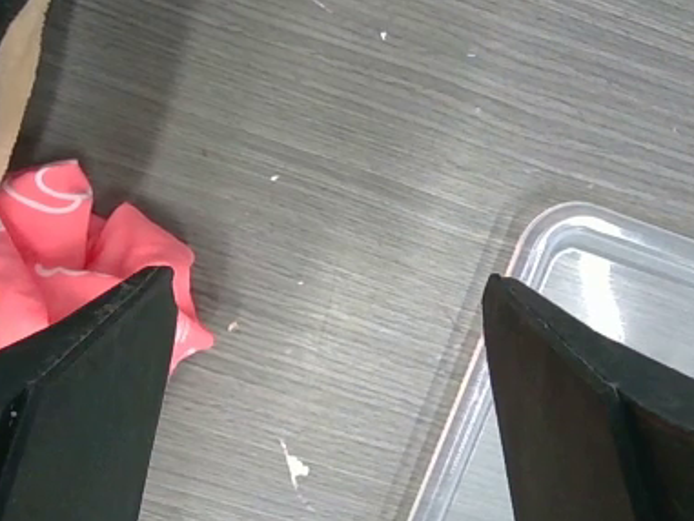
1. Please tell me the depth of the spot at pixel (310, 175) as seen from the camera.
29.4 cm.
2. Range to the spot at pixel (295, 61)?
28.4 cm.
3. How far is the spot at pixel (295, 61) to the spot at pixel (501, 137)?
9.0 cm.
